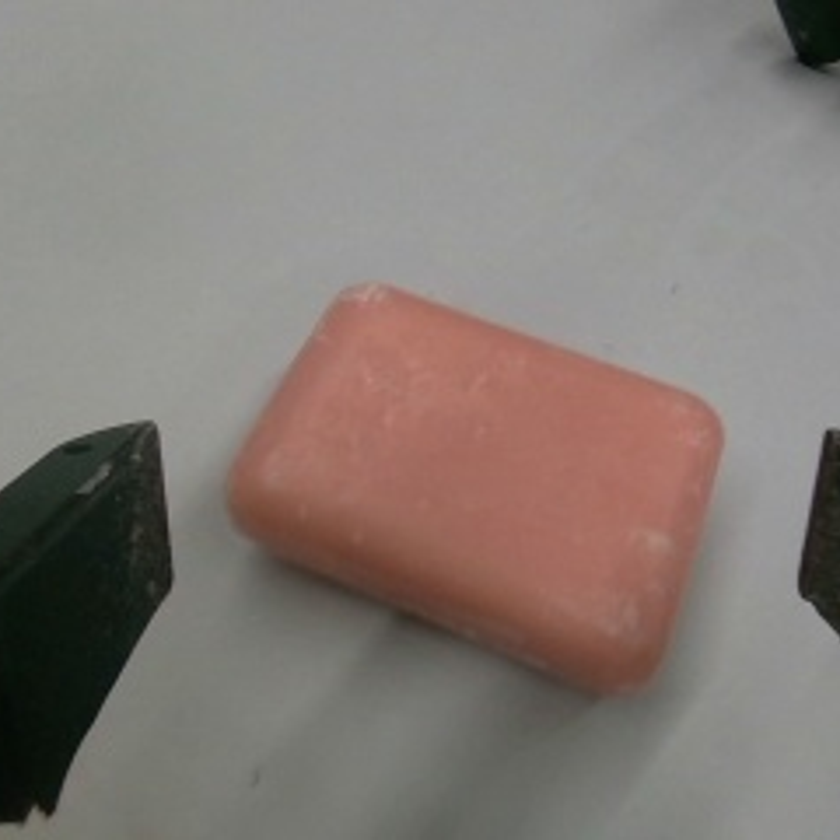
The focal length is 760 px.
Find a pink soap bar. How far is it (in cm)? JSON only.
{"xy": [474, 470], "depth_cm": 12.6}
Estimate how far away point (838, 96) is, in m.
0.220
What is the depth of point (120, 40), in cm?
22.5
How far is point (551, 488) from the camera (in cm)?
12.5
